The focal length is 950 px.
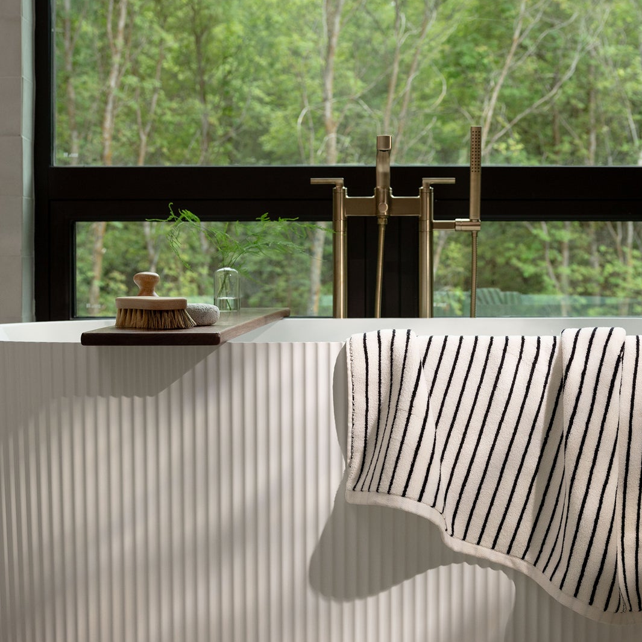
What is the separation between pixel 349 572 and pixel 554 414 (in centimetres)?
45

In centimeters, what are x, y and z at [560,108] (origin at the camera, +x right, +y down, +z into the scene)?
(72, -64, 283)

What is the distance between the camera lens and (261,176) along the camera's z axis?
2820mm

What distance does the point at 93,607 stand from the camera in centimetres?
168

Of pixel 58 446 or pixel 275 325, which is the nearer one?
pixel 58 446

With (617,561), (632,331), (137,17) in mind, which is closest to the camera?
(617,561)

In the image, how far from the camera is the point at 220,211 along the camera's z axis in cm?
284

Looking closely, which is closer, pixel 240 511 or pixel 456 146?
pixel 240 511

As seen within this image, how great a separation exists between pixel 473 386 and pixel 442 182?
115 centimetres

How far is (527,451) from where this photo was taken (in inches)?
63.1

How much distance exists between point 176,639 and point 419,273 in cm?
134

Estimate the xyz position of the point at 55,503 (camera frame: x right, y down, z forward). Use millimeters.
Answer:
(-462, 318, 1675)

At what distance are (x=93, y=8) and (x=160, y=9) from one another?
0.20m

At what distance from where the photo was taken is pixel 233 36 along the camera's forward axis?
2866mm

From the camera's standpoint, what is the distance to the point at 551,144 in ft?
9.31

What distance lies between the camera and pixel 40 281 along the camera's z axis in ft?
9.36

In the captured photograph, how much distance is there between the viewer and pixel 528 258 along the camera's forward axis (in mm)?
2819

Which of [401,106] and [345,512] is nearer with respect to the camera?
[345,512]

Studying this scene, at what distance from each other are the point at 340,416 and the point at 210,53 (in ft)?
5.27

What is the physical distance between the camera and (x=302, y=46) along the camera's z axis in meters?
2.86

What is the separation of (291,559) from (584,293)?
1526 millimetres

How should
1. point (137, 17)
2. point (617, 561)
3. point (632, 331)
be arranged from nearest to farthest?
1. point (617, 561)
2. point (632, 331)
3. point (137, 17)

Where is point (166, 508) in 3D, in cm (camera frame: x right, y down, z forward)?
(-27, 33, 166)
